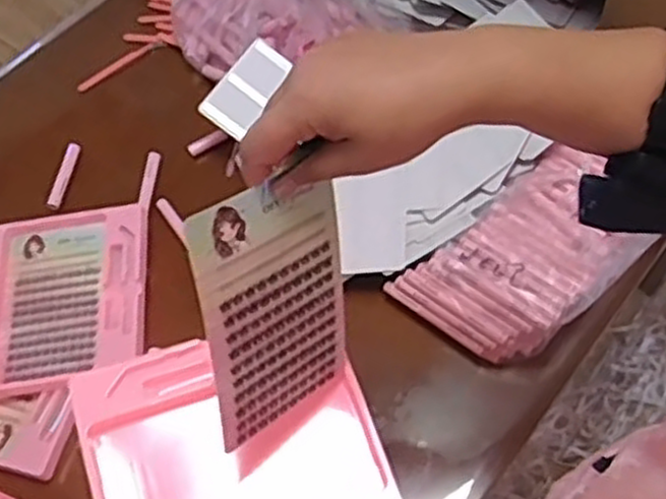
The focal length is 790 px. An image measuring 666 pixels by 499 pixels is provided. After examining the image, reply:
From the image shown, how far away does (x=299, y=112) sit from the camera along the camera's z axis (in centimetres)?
41.7

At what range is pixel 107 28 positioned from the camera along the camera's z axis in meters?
1.096

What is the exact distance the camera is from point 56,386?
0.809 metres

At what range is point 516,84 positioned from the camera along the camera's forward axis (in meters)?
0.404

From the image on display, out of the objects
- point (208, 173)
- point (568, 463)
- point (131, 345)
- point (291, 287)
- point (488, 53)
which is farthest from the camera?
point (568, 463)

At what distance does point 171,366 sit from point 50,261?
353 millimetres

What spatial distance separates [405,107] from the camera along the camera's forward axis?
409mm

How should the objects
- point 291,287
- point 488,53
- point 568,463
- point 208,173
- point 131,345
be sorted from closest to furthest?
point 488,53
point 291,287
point 131,345
point 208,173
point 568,463

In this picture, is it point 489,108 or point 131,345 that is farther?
point 131,345

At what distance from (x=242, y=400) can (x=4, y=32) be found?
223.4cm

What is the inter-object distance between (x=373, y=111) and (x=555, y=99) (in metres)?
0.098

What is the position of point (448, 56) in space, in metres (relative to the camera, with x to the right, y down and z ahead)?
(0.060, -0.101, 0.406)

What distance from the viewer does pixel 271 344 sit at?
0.505 metres

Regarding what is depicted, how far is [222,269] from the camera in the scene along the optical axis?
450mm

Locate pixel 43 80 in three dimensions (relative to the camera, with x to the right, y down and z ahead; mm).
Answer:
(-373, -218, 1052)

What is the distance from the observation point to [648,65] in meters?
0.415

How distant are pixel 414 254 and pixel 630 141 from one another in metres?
0.400

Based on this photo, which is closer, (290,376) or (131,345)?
(290,376)

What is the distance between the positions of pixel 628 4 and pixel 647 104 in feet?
1.392

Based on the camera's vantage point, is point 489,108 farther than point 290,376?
No

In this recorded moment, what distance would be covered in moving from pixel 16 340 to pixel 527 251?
1.721ft

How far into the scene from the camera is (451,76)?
1.314ft

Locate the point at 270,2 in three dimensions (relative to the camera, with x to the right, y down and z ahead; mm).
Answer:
(-75, -301, 967)
